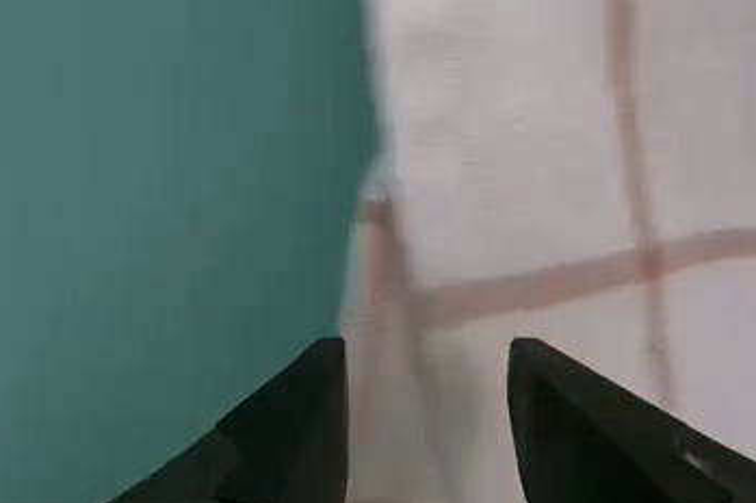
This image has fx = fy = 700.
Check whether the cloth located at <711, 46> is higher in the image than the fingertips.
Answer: yes
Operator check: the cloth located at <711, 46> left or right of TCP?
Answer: right
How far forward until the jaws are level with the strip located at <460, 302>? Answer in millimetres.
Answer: approx. 25 mm
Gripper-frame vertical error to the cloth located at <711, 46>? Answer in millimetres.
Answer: up by 46 mm
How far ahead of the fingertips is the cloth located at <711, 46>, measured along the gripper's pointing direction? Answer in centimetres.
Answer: approx. 5.8 cm
